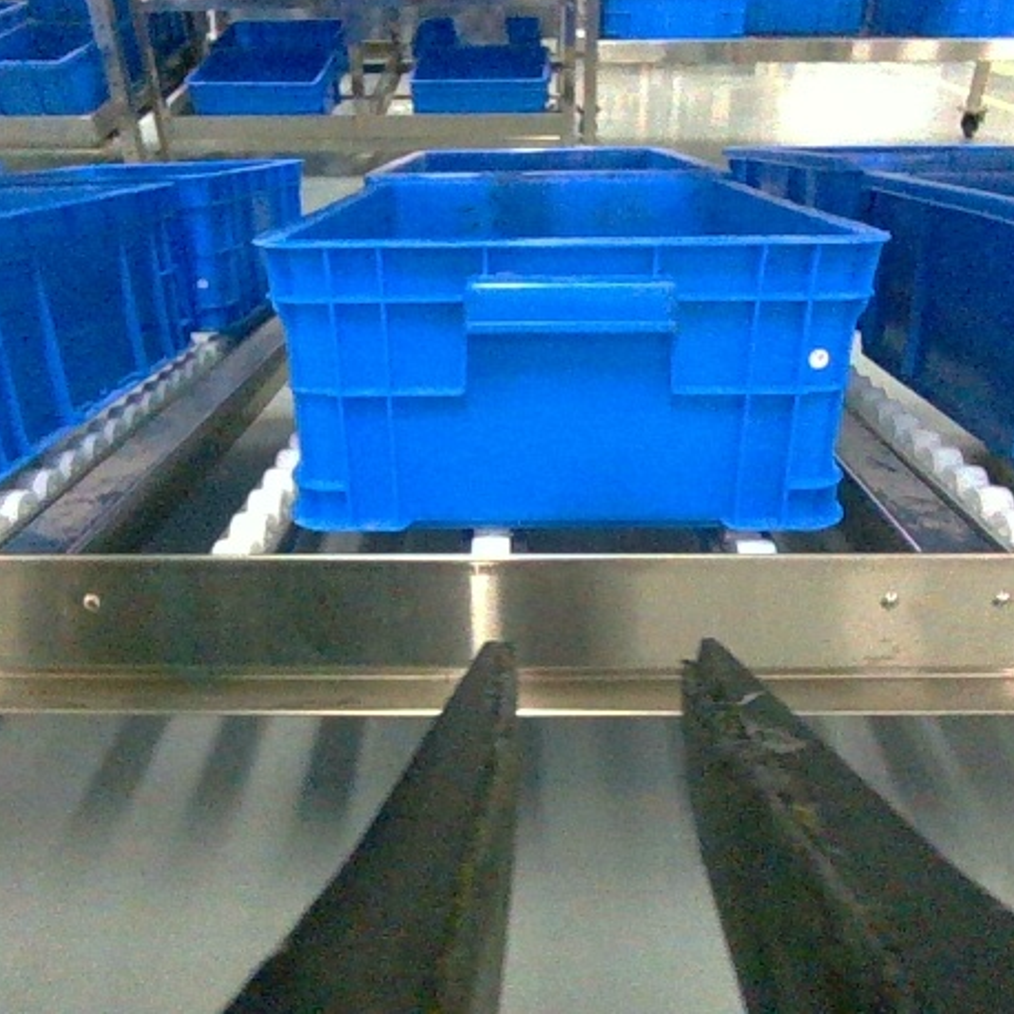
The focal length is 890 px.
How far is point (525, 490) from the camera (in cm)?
50.2
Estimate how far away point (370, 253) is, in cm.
44.2
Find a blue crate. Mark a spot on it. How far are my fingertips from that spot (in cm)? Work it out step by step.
Where the fingertips would meet: pixel (579, 703), depth ≈ 10.1 cm
Blue crate: pixel (567, 350), depth ≈ 46.3 cm
Forward = object depth - fingertip depth = 46.3 - 10.1 = 36.2 cm
Right of the fingertips ≈ 2.6 cm
Down from the fingertips ≈ -10.2 cm
Distance = √(forward² + right² + down²) = √(36.2² + 2.6² + (-10.2)²) = 37.7 cm
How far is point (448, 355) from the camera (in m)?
0.47
